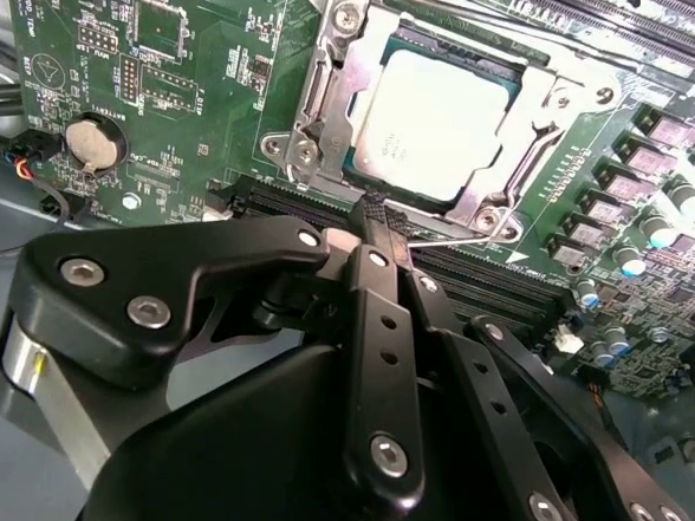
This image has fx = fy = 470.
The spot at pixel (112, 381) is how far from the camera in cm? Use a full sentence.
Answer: The estimated depth of the spot at pixel (112, 381) from the camera is 6.8 cm.
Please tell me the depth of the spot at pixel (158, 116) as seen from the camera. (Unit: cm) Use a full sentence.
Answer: The distance between the camera and the spot at pixel (158, 116) comes out to 16.9 cm.
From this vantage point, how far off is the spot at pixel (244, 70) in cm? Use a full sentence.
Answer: The spot at pixel (244, 70) lies at roughly 15.5 cm from the camera.
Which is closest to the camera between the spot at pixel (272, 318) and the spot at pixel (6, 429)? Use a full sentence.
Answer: When the spot at pixel (272, 318) and the spot at pixel (6, 429) are compared by distance to the camera, the closer is the spot at pixel (272, 318).
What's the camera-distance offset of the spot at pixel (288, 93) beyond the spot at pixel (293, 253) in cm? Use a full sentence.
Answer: The camera's distance to the spot at pixel (288, 93) is greater than its distance to the spot at pixel (293, 253) by 5.2 cm.
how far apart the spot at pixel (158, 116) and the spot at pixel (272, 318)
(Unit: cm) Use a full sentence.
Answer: The estimated distance from the spot at pixel (272, 318) to the spot at pixel (158, 116) is 10.3 cm.
